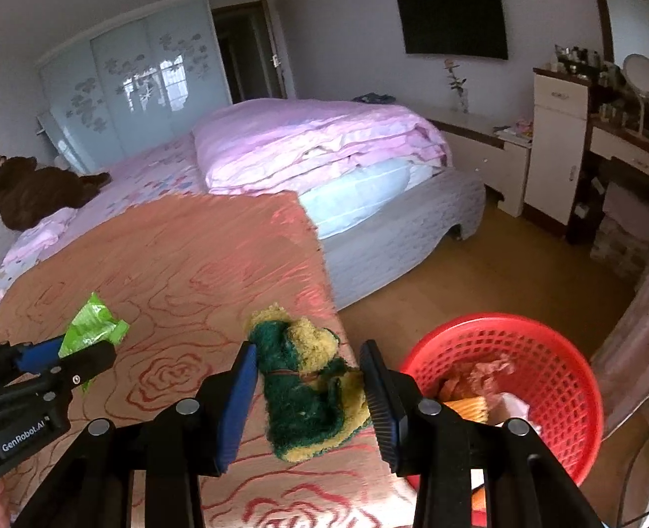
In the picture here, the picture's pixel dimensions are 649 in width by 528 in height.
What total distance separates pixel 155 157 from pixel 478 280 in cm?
198.1

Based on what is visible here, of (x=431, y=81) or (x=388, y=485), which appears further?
(x=431, y=81)

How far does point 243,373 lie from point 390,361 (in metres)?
0.866

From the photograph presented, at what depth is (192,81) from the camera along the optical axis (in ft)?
9.712

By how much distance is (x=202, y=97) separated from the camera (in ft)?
10.205

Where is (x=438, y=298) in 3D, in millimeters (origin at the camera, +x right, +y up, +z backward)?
(412, -121, -1045)

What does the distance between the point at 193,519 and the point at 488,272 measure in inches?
50.07

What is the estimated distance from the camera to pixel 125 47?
7.586 feet

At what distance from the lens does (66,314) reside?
28.9cm

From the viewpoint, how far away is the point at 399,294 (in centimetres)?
108.7

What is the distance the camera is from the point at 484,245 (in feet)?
4.064

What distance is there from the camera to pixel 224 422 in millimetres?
71

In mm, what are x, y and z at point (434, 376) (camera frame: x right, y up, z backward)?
(119, -119, -298)

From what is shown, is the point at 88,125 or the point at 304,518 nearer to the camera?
the point at 304,518

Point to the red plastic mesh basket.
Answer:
(555, 361)

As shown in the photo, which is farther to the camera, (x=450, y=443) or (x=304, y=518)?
(x=304, y=518)

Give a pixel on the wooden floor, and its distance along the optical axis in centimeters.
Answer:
(486, 277), 108.7 centimeters

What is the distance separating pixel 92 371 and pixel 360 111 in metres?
1.122

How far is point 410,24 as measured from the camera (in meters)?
1.691
